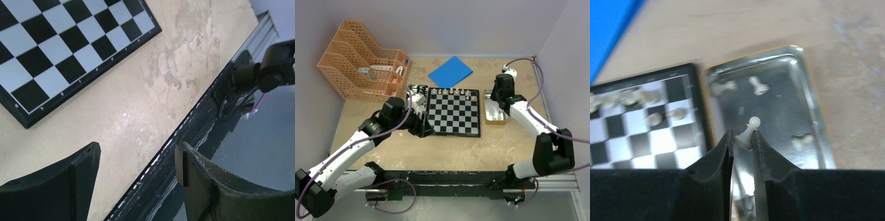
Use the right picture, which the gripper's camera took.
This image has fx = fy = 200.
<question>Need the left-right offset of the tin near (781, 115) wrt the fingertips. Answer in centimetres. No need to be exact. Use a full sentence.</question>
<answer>The off-center distance of the tin near (781, 115) from the gripper centerline is 5 cm to the right.</answer>
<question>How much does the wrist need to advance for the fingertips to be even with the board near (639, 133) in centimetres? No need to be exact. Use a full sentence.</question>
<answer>To be level with the board near (639, 133), the gripper must still advance 6 cm.</answer>
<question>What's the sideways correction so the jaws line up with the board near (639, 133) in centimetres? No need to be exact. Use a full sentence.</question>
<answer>To be in line with the board near (639, 133), the fingertips should slide 14 cm to the left.</answer>
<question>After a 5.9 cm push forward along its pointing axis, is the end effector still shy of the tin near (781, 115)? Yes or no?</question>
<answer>Yes.</answer>
